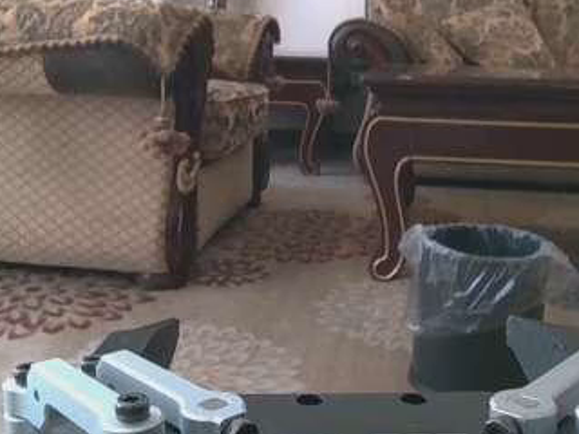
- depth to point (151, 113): 156 cm
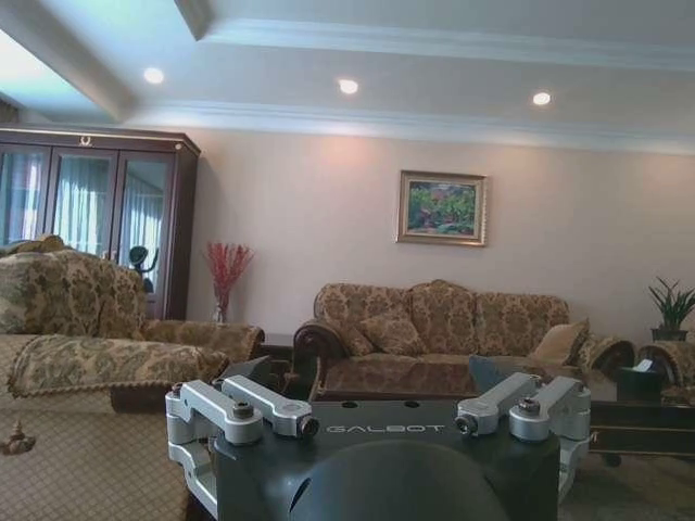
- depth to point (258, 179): 381 cm
